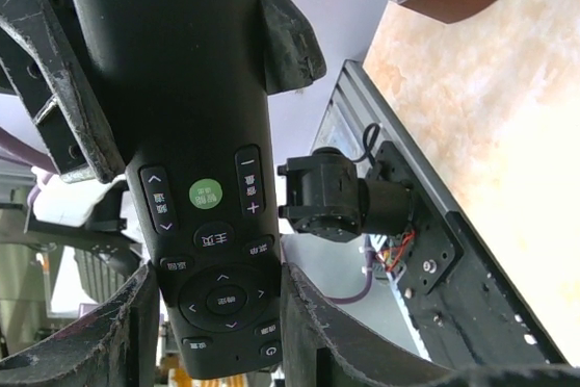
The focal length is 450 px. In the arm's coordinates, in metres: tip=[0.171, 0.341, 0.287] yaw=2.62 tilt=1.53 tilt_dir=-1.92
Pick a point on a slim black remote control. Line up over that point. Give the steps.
Slim black remote control: pixel (167, 7)
Spot straight below the gripper: right of the picture
Error right in the picture: about 0.074 m (as if seen from straight overhead; perspective puts the point's pixel left of the landing spot)
Error up in the picture: about 0.028 m
Picture right, in the arm's axes = (cos(yaw), sin(yaw)) = (cos(2.62), sin(2.62)) = (-0.867, 0.498)
Picture up, in the arm's axes = (-sin(yaw), cos(yaw)) = (-0.498, -0.867)
Move = error right * picture right + error up * picture up = 0.074 * (-0.867, 0.498) + 0.028 * (-0.498, -0.867) = (-0.078, 0.013) m
New position = tip + move = (0.171, 0.341) + (-0.078, 0.013) = (0.093, 0.354) m
Distance to move = sqrt((-0.078)^2 + 0.013^2) = 0.079 m
Lined up already (within 0.02 m)? 0.079 >= 0.02, so no
